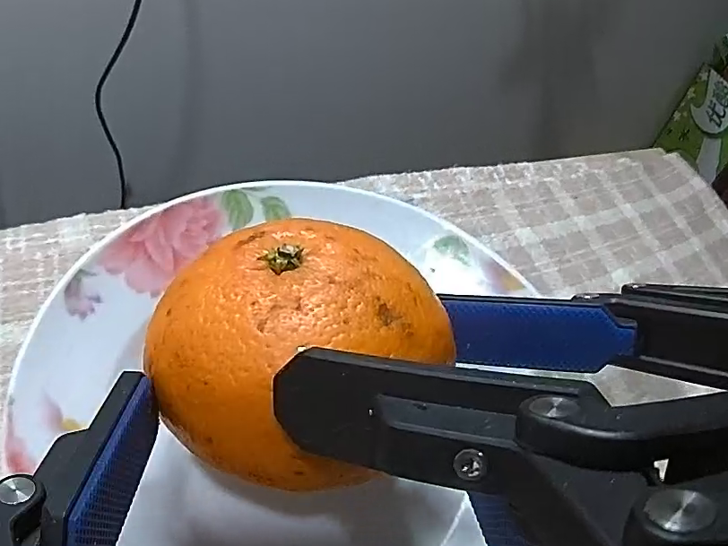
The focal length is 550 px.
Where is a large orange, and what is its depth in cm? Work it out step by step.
Position in the image: (274, 290)
Edge pixels: (211, 465), (371, 236)
Apparent size = sqrt((371 - 211)**2 + (465 - 236)**2) = 279 px
True size ~ 6.1 cm
Depth = focal length * true size / apparent size = 550 * 6.1 / 279 = 12.0 cm
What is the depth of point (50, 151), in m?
0.379
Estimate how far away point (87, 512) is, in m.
0.073
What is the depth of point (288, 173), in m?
0.492
